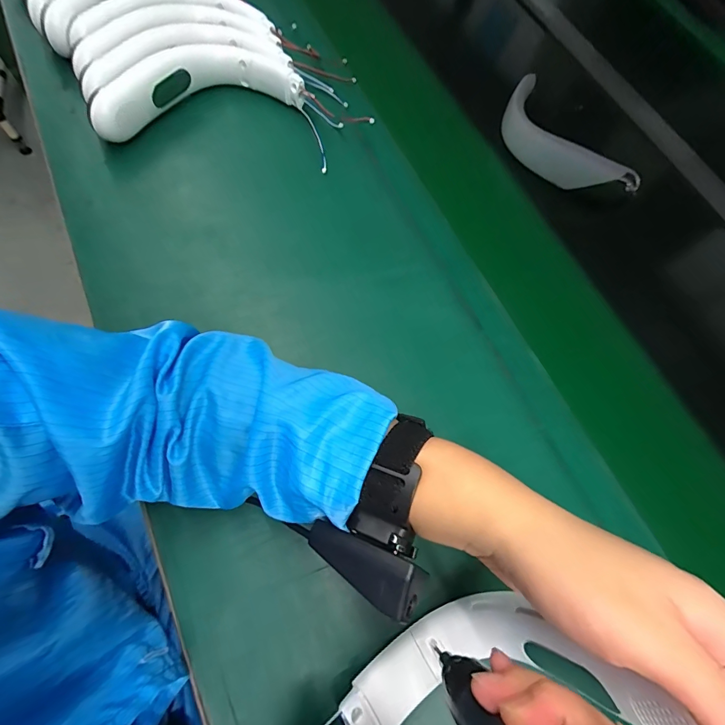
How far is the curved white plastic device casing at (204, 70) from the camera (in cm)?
46.1
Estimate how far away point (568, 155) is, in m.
0.497
